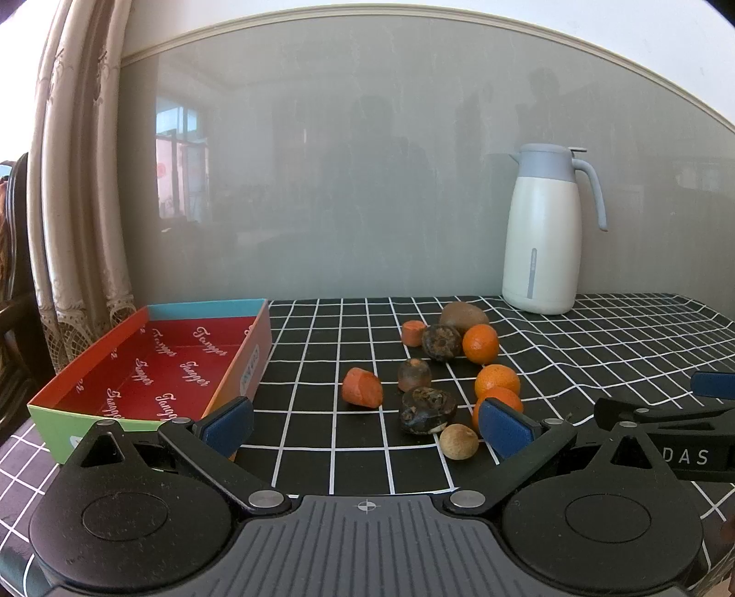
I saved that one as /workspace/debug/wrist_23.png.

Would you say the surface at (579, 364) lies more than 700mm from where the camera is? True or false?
false
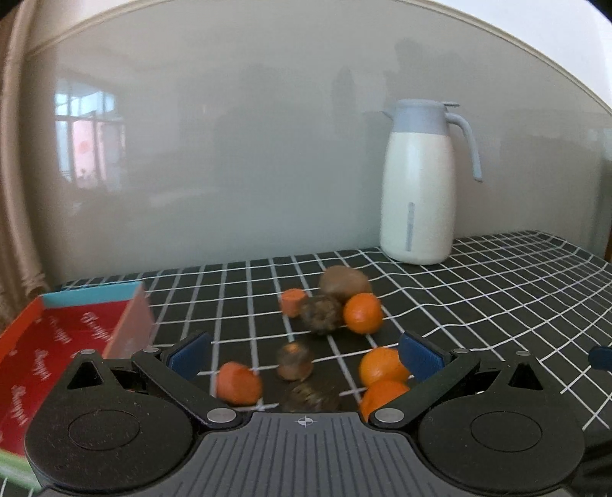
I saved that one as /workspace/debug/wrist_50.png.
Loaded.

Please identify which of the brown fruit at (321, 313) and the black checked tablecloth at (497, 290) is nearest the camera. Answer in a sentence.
That's the brown fruit.
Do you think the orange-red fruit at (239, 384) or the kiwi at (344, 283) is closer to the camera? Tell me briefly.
The orange-red fruit, it seems.
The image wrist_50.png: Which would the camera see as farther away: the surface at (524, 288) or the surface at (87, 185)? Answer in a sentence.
That would be the surface at (87, 185).
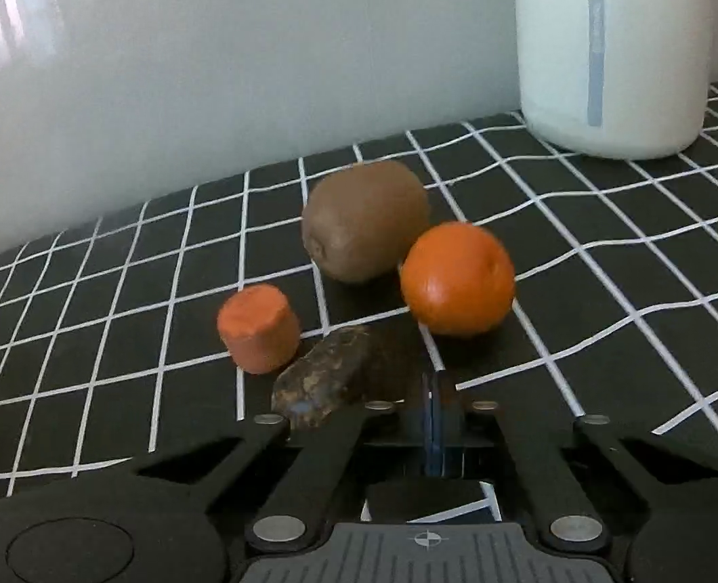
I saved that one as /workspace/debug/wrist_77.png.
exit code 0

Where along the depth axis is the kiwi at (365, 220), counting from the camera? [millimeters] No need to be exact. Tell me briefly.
Depth: 198mm.
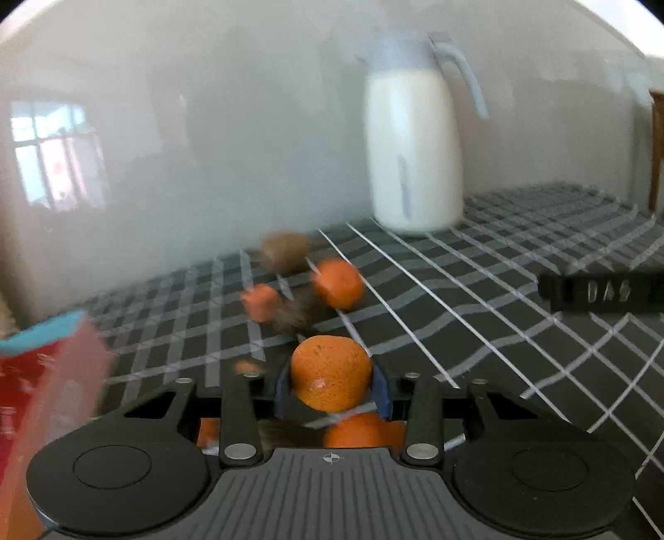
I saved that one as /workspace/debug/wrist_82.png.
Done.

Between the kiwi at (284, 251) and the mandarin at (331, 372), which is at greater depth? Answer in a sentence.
That would be the kiwi.
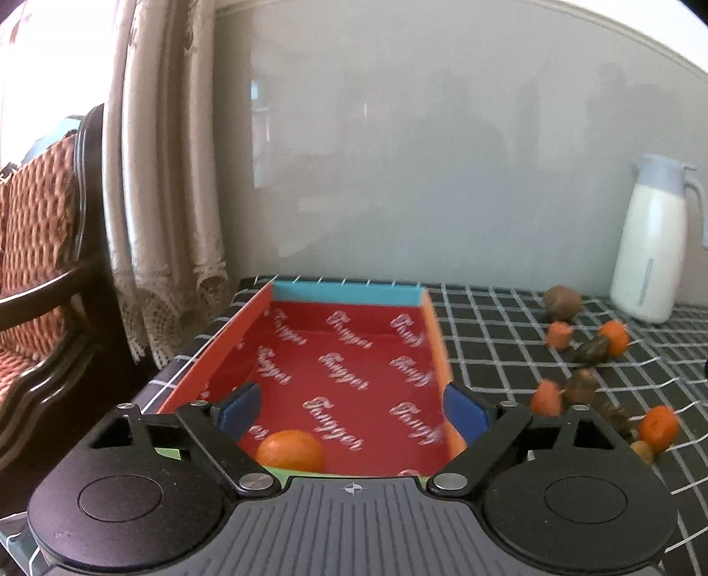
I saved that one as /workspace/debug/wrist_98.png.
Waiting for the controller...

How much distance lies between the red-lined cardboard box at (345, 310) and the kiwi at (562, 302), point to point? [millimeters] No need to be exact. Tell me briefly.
approx 285mm
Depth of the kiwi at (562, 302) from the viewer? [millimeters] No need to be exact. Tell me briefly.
Roughly 377mm.
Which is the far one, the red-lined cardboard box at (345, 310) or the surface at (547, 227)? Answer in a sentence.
That would be the surface at (547, 227).
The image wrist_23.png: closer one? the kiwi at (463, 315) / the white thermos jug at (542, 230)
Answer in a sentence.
The kiwi is the nearer one.
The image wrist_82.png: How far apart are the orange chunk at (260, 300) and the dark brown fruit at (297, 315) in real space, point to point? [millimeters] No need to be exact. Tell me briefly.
Best guess: 51mm.
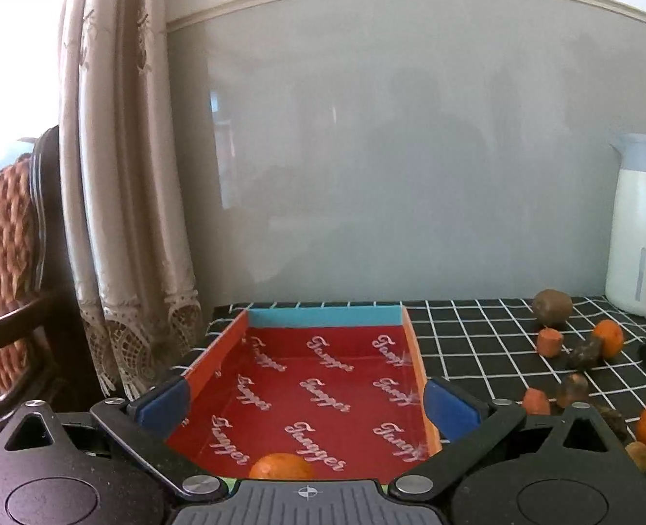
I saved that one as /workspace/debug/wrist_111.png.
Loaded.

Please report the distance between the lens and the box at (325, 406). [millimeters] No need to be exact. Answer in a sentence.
The box at (325, 406) sits about 290mm away.
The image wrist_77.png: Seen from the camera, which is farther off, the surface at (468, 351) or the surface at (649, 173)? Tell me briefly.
The surface at (649, 173), by depth.
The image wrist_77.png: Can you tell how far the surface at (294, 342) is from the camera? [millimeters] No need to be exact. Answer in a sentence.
The depth is 202mm.
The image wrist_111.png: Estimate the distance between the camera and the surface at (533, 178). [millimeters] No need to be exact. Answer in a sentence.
The surface at (533, 178) sits about 492mm away.
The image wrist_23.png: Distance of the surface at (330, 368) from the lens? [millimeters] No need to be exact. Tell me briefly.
Roughly 351mm.
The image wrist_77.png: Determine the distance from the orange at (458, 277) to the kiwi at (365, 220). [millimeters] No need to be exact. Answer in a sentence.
I'd say 49mm.
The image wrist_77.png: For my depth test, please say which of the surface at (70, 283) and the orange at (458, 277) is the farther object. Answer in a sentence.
That would be the surface at (70, 283).
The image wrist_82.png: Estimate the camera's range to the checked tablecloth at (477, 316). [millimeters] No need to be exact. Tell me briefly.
Somewhere near 231mm.
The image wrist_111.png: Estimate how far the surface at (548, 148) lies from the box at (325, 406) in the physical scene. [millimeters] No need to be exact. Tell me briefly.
Somewhere around 505mm.
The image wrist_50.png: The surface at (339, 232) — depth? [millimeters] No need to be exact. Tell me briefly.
Close to 527mm.
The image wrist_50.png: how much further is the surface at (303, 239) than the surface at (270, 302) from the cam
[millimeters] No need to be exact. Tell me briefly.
164mm more distance.
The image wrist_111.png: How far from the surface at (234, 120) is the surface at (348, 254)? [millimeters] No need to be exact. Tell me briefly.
Roughly 293mm.
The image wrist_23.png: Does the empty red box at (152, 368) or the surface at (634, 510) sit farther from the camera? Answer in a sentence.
The empty red box at (152, 368) is deeper.
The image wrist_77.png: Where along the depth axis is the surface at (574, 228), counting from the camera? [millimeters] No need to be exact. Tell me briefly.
Roughly 224mm from the viewpoint.
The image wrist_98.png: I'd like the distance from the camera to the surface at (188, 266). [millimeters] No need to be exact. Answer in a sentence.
The depth is 543mm.
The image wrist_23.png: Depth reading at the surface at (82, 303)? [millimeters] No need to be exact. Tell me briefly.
468mm from the camera.
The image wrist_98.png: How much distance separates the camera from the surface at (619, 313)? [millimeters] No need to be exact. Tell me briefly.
Somewhere near 408mm.
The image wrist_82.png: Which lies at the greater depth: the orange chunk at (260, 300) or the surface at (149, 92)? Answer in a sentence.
It would be the surface at (149, 92).
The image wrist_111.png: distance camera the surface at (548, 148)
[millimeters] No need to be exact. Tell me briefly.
Maybe 477mm.
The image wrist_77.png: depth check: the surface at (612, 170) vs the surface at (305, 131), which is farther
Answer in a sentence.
The surface at (305, 131) sits farther back.
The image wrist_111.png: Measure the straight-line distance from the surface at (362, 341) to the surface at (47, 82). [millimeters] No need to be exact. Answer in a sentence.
That's roughly 919mm.
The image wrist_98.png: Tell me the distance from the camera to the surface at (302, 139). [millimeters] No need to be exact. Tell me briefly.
496mm, roughly.
